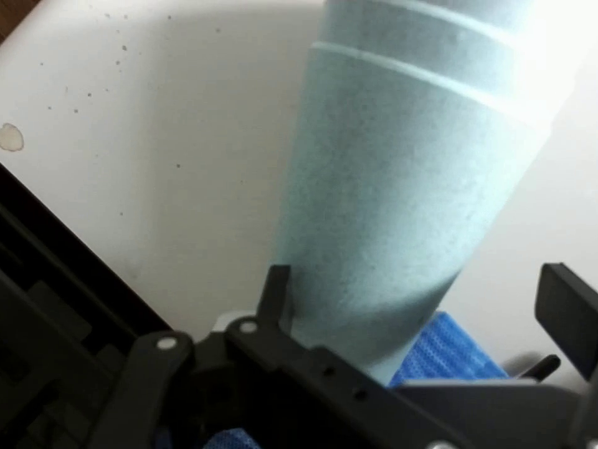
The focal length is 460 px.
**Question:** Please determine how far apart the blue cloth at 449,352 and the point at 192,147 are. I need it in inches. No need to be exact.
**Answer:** 6

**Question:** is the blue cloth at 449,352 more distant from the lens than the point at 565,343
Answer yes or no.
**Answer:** yes

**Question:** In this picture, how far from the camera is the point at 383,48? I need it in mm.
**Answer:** 120

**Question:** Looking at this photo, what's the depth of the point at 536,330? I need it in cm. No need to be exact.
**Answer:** 22

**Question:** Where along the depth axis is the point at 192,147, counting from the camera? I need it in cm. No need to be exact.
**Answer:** 22

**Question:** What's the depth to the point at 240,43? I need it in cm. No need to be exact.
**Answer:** 21

